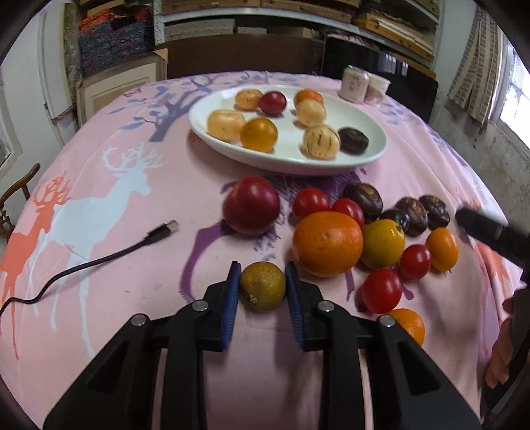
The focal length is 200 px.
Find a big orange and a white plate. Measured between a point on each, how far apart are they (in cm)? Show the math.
Big orange: pixel (326, 239), depth ~ 11.0 cm
White plate: pixel (286, 158), depth ~ 15.2 cm
Offset in the image plane ~ 6.0 cm
Depth offset = 15.2 - 11.0 = 4.2 cm
Distance = sqrt(offset in the image plane**2 + depth offset**2) = sqrt(6.0**2 + 4.2**2) = 7.3 cm
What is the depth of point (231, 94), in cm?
28.4
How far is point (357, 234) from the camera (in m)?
0.114
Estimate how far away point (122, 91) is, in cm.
78.4
